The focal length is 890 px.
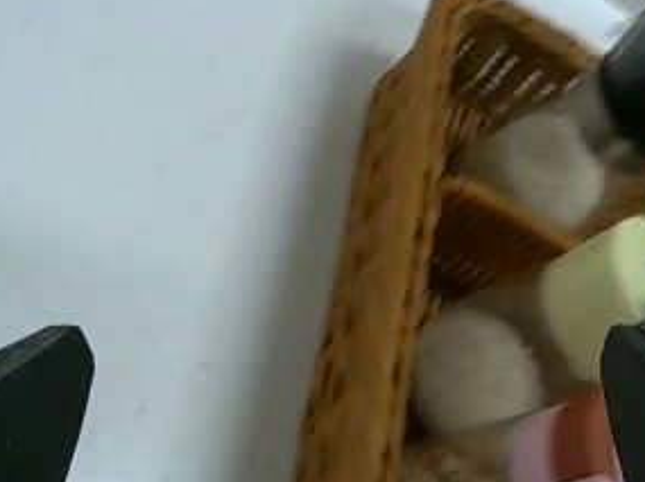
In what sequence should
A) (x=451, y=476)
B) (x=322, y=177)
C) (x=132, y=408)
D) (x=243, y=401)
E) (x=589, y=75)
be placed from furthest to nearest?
(x=322, y=177), (x=589, y=75), (x=243, y=401), (x=132, y=408), (x=451, y=476)

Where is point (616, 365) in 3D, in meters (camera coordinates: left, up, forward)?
(-0.048, -0.020, 0.140)

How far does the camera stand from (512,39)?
410 mm

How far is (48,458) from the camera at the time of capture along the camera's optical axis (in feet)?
0.44

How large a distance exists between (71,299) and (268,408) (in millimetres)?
78

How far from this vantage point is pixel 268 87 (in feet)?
1.28

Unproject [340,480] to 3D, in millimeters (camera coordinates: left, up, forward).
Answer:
(-6, -72, 264)

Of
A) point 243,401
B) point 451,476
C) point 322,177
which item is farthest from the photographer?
point 322,177

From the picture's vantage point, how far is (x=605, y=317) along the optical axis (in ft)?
0.87

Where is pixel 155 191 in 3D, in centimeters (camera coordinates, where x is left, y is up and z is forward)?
(6.2, 1.9, 33.5)

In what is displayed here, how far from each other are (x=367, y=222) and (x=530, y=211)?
0.08m

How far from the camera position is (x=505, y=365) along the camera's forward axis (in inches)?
11.66

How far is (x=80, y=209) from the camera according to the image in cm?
31.5

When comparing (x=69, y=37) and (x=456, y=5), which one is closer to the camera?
(x=69, y=37)

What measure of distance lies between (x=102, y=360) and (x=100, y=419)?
20 millimetres

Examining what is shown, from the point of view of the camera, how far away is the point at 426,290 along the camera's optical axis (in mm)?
365

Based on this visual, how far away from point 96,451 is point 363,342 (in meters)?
0.09

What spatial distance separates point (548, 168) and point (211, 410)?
170 mm

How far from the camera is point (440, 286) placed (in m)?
0.37

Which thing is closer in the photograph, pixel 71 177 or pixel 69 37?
pixel 71 177

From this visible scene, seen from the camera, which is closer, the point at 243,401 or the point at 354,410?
the point at 354,410

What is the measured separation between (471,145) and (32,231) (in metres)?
0.20

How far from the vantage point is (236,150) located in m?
0.36
